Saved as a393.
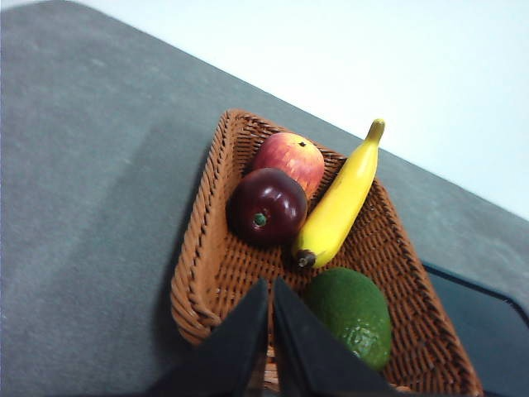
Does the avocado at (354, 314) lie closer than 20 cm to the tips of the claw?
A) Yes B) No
A

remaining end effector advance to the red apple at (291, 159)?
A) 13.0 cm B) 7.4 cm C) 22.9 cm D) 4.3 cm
C

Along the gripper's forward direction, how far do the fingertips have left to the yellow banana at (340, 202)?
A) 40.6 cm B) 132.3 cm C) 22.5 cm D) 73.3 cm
C

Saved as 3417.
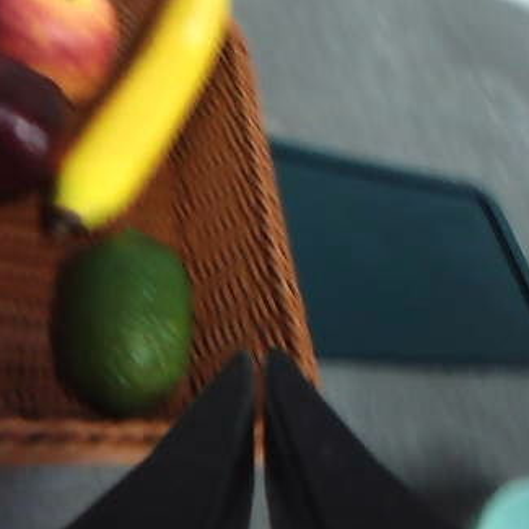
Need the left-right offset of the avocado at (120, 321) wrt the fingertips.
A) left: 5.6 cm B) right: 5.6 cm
A

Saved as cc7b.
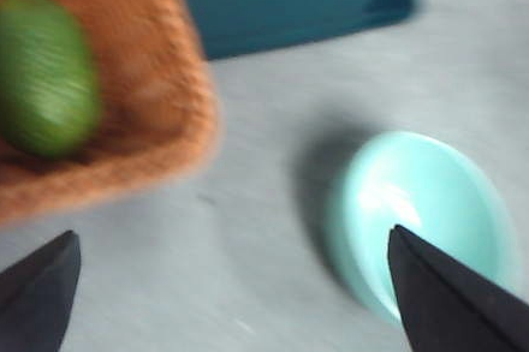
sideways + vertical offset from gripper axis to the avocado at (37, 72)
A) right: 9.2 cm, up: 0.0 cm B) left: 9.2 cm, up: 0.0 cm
B

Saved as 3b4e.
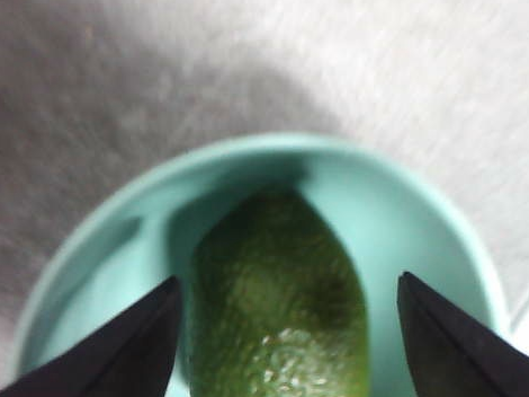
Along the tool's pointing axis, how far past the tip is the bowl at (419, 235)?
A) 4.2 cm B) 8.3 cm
A

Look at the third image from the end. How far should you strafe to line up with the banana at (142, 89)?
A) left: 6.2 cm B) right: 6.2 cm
A

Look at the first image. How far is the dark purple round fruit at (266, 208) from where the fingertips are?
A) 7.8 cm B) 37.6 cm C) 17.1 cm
C

